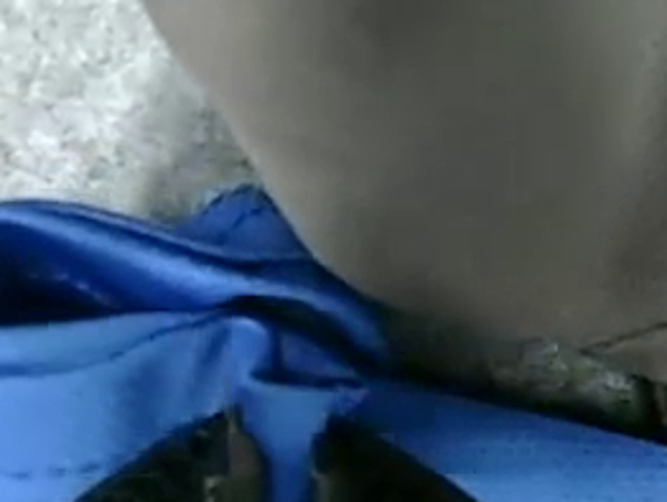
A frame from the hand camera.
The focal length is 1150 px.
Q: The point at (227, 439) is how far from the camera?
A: 4.9 in.
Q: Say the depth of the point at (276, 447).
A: 5.0 in.
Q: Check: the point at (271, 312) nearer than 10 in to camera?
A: Yep.
